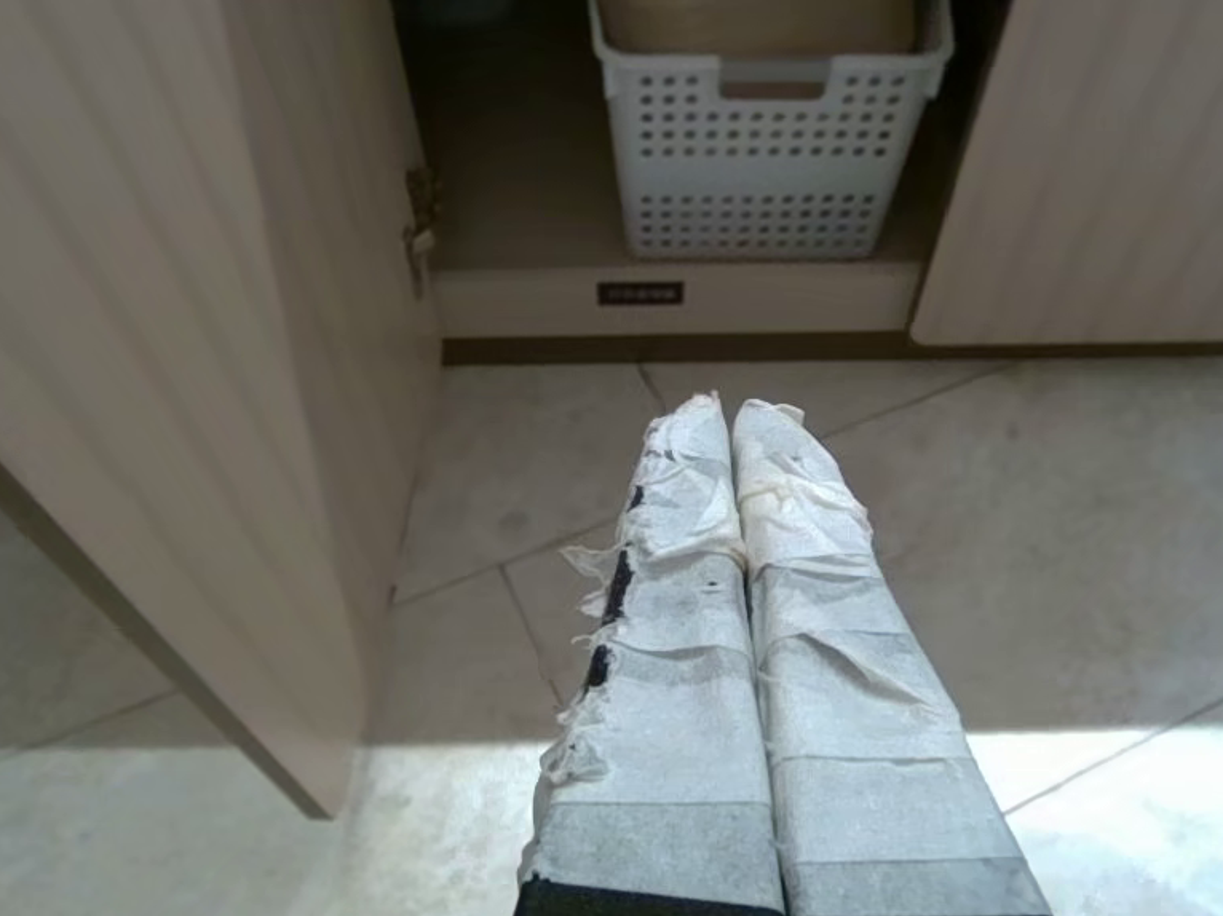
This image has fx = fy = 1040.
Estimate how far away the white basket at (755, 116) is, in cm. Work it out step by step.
True size ~ 24.1 cm
Edges: (614, 140), (937, 86)
Size in the image = sqrt((937 - 614)**2 + (140 - 86)**2) = 327 px
Distance = focal length * true size / size in the image = 1040 * 24.1 / 327 = 76.6 cm
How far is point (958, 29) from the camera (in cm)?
80.4
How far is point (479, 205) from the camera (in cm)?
94.1
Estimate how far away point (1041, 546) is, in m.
0.838
